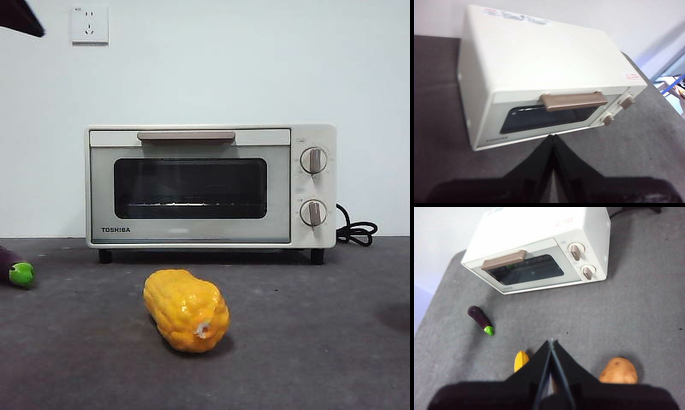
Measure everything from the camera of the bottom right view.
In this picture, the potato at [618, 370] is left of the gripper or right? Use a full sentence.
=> For alignment with the potato at [618, 370], the direction of travel is right.
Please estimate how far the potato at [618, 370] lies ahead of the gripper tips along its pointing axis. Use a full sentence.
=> The remaining forward travel before the fingers are even with the potato at [618, 370] is 6.7 inches.
